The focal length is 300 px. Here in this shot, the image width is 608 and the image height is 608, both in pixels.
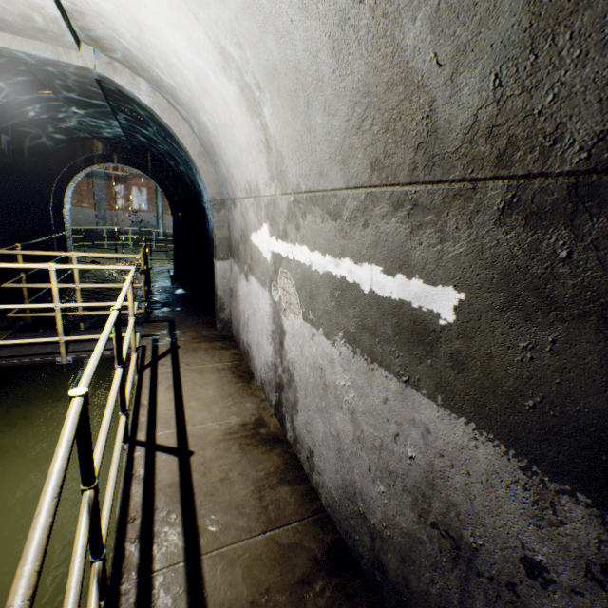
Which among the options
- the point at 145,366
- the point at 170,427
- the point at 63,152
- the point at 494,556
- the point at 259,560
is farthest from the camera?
the point at 63,152

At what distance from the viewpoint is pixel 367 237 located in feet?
5.23

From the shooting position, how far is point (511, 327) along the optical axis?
102cm

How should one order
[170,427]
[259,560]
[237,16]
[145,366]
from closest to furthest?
1. [237,16]
2. [259,560]
3. [170,427]
4. [145,366]

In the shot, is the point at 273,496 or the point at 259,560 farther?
the point at 273,496

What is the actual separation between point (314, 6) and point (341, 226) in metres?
0.96

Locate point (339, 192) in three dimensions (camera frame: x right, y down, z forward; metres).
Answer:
(0.20, -0.64, 1.73)

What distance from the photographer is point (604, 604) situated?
88 centimetres

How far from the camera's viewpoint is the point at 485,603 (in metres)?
1.20

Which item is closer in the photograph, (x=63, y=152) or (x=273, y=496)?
(x=273, y=496)

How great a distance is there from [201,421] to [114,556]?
4.24 ft

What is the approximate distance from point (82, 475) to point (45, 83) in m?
6.26

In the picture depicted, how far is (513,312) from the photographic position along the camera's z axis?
1005 mm

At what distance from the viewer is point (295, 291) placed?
2.58 m

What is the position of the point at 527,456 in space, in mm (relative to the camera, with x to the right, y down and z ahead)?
(750, 511, 1020)

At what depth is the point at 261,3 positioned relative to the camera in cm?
153

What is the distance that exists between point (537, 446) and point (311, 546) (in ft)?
5.50

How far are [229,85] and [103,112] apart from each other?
17.8ft

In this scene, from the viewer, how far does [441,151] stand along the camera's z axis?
110 centimetres

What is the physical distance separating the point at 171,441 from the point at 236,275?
2635 mm

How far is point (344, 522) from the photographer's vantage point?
6.75 feet

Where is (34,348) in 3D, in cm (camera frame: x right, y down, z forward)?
(-377, 62, 426)

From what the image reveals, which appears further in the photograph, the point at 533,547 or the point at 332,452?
the point at 332,452
